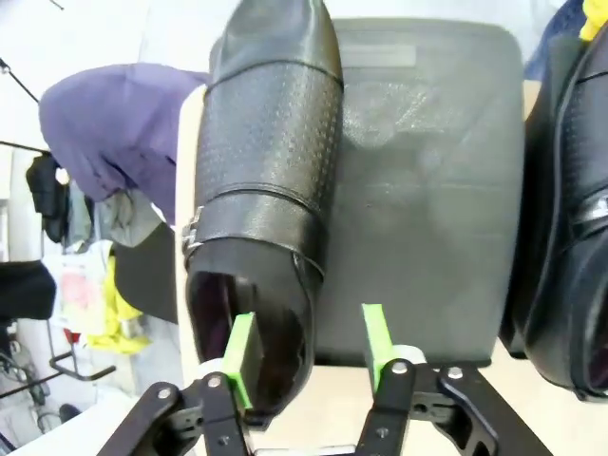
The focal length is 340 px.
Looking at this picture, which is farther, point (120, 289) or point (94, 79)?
point (120, 289)

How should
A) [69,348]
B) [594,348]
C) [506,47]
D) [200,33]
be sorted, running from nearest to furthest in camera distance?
[594,348]
[506,47]
[200,33]
[69,348]

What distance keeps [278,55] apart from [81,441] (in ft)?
5.483

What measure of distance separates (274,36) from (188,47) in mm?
1426

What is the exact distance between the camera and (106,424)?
127.6 cm

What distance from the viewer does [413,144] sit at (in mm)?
208

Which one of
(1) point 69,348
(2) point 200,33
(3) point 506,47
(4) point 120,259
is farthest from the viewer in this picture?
(1) point 69,348

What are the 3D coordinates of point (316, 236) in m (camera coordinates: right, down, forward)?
(0.005, 0.001, 0.163)

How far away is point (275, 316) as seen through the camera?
158 millimetres

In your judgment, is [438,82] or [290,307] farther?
[438,82]

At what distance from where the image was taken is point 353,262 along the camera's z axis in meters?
0.238

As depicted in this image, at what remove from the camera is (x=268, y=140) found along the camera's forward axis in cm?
16.3

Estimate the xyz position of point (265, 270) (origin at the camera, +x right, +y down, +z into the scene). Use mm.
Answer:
(-18, 16, 150)

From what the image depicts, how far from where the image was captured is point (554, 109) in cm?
17.5

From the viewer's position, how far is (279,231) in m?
0.154

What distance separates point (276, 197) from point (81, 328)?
1.532 meters

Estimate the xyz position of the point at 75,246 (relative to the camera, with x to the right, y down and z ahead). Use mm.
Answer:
(-1038, 58, 1316)

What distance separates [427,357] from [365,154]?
161 millimetres

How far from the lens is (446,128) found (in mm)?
200

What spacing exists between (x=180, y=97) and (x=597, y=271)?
56.9cm

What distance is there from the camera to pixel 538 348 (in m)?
0.178

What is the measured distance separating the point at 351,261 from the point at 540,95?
0.607ft

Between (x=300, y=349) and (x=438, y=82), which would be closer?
(x=300, y=349)
